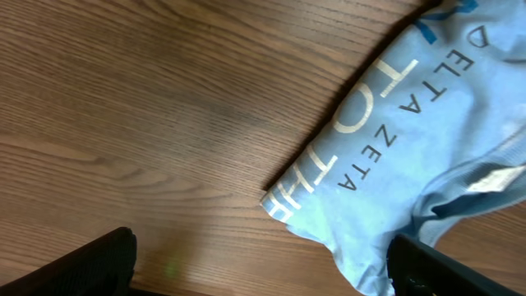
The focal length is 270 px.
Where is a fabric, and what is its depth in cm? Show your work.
Pixel: (409, 167)
Edge pixels: (362, 77), (510, 204)
Apparent size = √((510 - 362)² + (204 - 77)²) = 195 px
Physical size ≈ 14.4 cm
Depth = focal length · physical size / apparent size = 270 · 14.4 / 195 = 19.9 cm
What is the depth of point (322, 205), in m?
0.233
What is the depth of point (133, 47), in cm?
20.8
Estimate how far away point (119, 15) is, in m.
0.197
